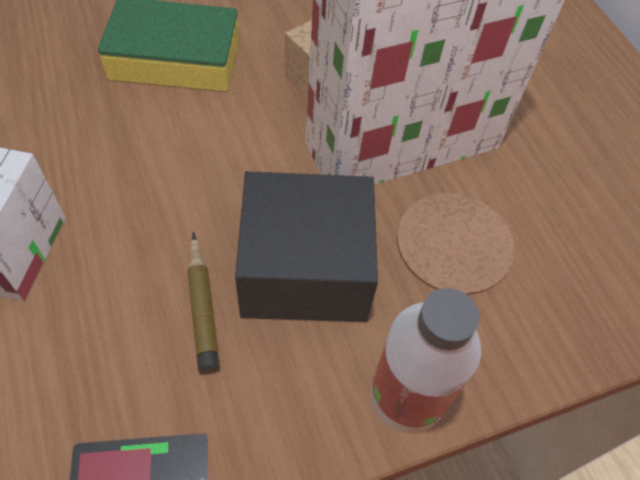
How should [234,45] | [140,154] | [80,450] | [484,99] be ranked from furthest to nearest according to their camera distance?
[234,45] → [140,154] → [484,99] → [80,450]

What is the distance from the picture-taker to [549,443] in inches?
42.22

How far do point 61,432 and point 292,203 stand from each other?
21.4cm

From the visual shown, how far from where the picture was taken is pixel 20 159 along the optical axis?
0.431 meters

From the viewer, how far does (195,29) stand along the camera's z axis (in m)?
0.571

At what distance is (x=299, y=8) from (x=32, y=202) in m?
0.341

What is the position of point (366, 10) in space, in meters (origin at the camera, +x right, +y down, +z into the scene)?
(0.027, -0.134, 0.372)

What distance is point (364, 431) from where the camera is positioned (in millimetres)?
427

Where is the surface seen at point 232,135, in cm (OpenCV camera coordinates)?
(-7.6, -9.1, 55.6)

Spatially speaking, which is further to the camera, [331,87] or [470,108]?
[470,108]

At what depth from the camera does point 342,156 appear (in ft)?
1.587

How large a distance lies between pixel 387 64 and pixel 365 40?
0.031 m

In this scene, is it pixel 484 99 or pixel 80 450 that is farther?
pixel 484 99

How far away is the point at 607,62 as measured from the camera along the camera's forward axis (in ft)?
2.065

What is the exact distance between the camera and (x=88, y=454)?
1.343 feet

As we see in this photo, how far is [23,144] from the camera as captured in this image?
1.767ft

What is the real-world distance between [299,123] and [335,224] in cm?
16.3
